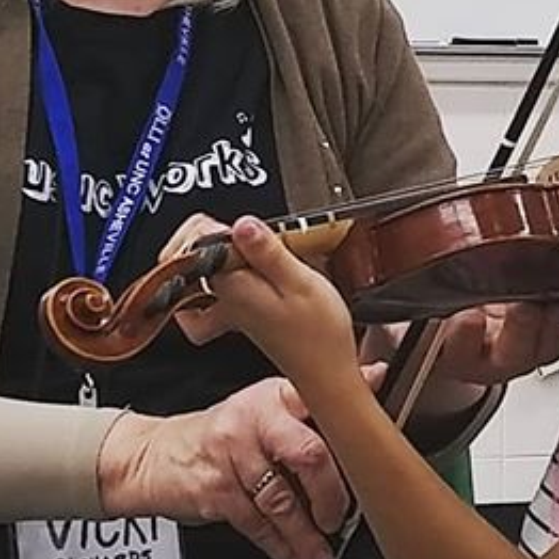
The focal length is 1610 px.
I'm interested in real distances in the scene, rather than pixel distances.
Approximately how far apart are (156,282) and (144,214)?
331mm

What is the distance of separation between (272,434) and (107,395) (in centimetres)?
22

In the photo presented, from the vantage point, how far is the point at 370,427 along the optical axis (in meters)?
0.92

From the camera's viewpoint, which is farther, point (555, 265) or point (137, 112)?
point (137, 112)

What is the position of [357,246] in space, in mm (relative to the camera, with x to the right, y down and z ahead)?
(47, -20, 978)

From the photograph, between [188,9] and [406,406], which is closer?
[406,406]

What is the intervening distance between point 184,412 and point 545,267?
35 centimetres

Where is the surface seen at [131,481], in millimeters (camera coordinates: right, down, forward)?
(-95, 129, 1061)

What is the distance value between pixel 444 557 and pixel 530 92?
377 millimetres

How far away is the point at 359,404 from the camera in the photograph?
914 mm

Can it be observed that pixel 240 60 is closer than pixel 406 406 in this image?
No

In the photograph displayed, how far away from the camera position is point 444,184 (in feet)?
3.94

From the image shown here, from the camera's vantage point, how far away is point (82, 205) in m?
1.21

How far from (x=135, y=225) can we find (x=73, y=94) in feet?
0.39

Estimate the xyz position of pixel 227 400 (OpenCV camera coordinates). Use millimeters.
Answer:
(-35, 81, 1108)

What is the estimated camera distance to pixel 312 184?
1.26m

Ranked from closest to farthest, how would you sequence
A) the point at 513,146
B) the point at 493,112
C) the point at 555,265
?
the point at 555,265 < the point at 513,146 < the point at 493,112

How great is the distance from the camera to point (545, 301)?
42.6 inches

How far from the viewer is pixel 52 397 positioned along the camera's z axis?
1203 millimetres

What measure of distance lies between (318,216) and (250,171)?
0.22 meters

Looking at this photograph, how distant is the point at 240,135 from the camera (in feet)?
4.17

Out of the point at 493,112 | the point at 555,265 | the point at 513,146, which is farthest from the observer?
the point at 493,112

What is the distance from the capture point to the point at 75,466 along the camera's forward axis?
3.51 ft
